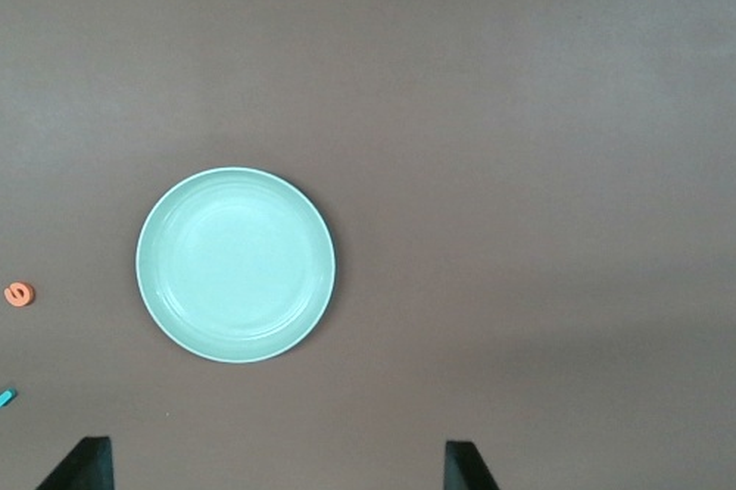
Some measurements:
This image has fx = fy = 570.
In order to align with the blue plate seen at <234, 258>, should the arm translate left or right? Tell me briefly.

Left, judging by the image.

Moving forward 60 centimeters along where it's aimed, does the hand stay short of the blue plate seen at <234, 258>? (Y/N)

N.

